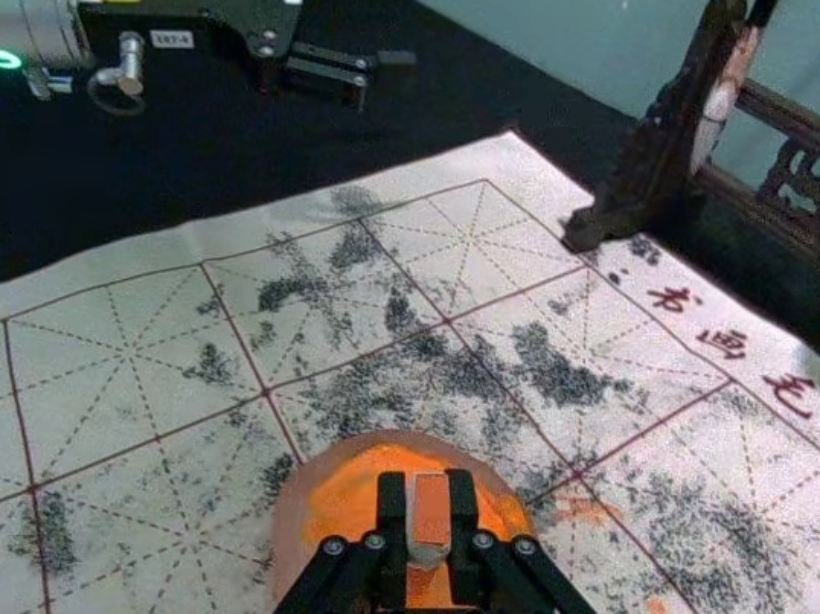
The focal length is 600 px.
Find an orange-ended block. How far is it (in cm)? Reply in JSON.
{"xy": [432, 488], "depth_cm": 14.6}
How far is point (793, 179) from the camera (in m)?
0.274
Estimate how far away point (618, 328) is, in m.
0.310
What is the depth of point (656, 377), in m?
0.288
